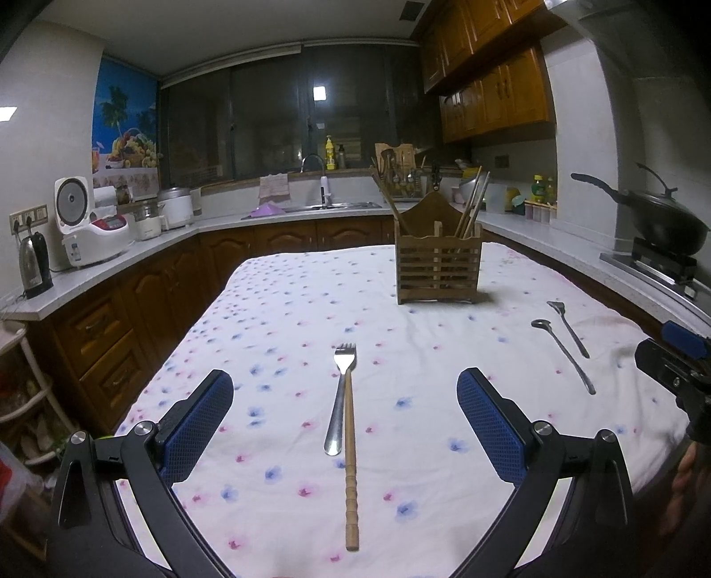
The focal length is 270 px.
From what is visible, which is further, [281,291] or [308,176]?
[308,176]

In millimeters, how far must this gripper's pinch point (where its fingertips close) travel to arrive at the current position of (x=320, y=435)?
128

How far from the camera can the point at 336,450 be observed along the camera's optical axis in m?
0.203

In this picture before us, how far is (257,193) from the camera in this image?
1880 mm

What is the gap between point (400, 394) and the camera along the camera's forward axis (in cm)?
26.1

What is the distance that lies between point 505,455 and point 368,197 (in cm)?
196.8

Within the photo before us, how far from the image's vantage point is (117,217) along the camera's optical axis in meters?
0.879

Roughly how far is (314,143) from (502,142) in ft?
4.542

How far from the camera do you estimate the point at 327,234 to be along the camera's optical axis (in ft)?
4.792

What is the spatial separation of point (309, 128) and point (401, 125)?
2.349 feet

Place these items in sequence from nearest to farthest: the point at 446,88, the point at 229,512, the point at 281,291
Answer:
the point at 229,512
the point at 281,291
the point at 446,88

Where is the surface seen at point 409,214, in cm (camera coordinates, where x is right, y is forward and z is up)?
(11.9, 46.2, 13.7)

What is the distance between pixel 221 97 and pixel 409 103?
1554 mm

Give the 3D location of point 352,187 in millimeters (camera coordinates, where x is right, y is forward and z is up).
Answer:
(71, 1864, 745)

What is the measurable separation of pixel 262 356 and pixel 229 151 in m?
2.146

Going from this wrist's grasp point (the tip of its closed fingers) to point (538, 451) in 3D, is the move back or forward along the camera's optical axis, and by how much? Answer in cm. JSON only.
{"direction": "back", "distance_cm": 7.9}

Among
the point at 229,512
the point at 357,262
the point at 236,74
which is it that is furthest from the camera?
the point at 236,74

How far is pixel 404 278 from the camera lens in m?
0.447

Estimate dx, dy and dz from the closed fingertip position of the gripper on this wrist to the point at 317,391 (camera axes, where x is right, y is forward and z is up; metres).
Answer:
(-0.026, 0.143, -0.069)

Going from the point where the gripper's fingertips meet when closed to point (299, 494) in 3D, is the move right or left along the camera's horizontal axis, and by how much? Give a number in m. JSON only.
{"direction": "left", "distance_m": 0.031}

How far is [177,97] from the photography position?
5.401ft

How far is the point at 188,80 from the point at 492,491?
289.7 centimetres

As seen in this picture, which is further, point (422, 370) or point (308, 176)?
point (308, 176)

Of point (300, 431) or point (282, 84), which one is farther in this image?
point (282, 84)

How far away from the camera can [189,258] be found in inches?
52.84

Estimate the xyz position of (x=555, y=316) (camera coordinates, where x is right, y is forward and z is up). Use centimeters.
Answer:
(36.2, 36.1, -4.0)

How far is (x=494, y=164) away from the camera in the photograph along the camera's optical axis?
62.89 inches
